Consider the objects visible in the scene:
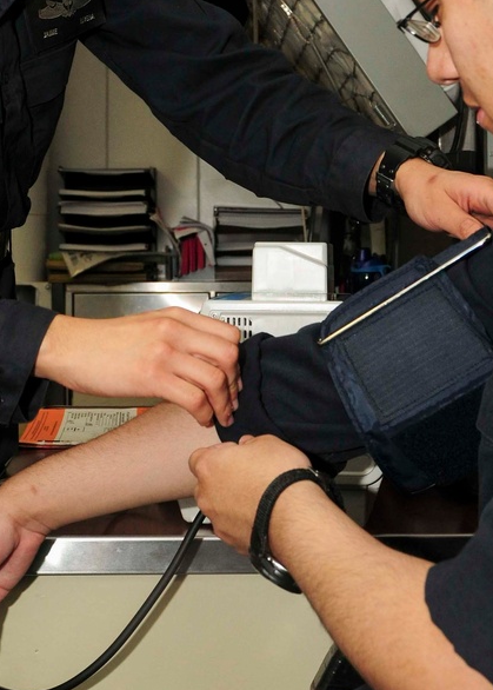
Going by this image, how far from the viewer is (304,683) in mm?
1504

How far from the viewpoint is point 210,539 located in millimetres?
1445

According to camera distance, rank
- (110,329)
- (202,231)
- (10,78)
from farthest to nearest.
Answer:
(202,231)
(10,78)
(110,329)

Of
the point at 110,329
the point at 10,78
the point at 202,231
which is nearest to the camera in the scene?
the point at 110,329

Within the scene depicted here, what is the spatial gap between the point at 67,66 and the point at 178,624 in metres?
0.82

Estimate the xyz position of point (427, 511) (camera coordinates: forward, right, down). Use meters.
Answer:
(1.53, 0.22, 0.20)

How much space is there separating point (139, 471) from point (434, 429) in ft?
1.15

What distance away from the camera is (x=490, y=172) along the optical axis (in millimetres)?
2210

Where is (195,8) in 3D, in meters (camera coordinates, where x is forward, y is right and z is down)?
(1.95, -0.08, -0.52)

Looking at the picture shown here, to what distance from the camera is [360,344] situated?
4.84 feet

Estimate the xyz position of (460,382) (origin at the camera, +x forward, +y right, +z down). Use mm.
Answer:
(1412, 242, 42)

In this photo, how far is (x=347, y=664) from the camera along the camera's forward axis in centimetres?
120

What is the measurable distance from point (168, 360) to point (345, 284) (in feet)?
5.05

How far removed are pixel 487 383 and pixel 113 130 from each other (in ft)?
14.2

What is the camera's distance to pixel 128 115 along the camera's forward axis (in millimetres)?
5353

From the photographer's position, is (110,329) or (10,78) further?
(10,78)

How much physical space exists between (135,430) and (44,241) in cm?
373

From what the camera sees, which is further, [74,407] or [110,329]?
[74,407]

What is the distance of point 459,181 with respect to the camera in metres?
1.67

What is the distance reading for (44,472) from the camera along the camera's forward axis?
143 centimetres

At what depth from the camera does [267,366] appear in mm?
1523

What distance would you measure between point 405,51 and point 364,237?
47.2 inches
